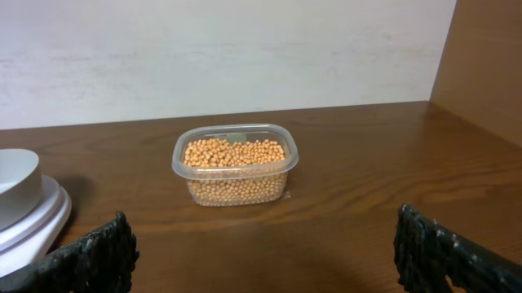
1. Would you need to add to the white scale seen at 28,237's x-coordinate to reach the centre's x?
yes
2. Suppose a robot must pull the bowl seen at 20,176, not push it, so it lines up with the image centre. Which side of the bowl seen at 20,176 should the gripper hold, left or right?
right
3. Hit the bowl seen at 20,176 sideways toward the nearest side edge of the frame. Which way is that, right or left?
left
